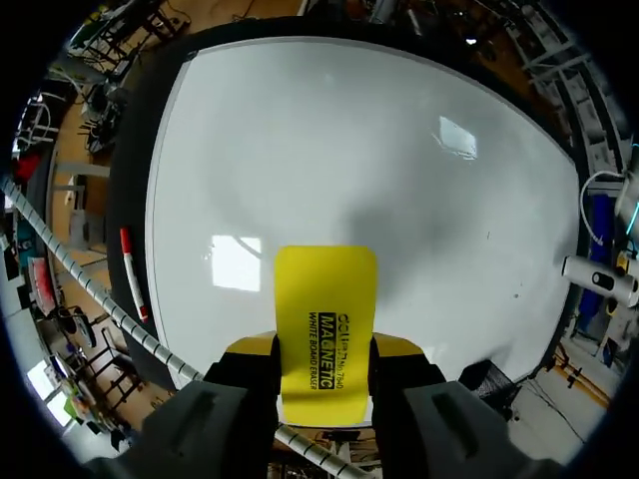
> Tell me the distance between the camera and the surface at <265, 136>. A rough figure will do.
197 millimetres.
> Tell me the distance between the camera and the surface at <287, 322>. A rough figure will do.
89 millimetres.
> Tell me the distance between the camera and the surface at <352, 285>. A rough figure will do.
93 millimetres.
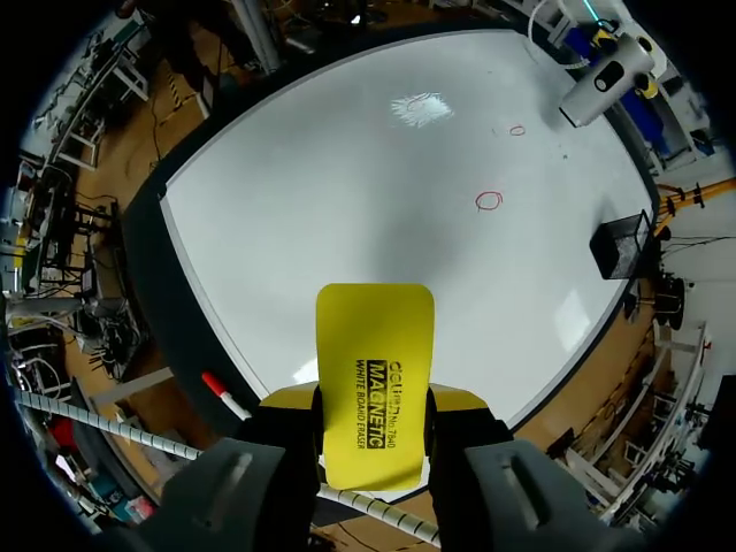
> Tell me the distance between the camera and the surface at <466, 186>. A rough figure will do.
258 millimetres.
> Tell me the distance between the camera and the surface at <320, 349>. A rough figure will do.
93 millimetres.
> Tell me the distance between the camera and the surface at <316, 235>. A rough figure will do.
254 millimetres.
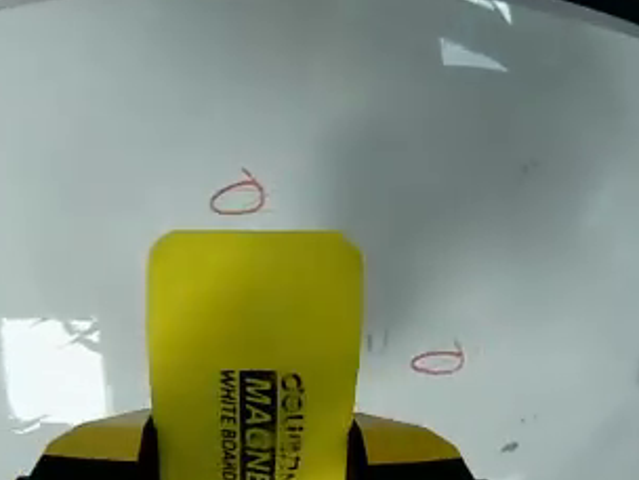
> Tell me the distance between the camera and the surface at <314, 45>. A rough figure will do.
252 millimetres.
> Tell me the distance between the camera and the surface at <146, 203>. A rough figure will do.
233 millimetres.
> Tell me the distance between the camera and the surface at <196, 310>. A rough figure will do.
86 millimetres.
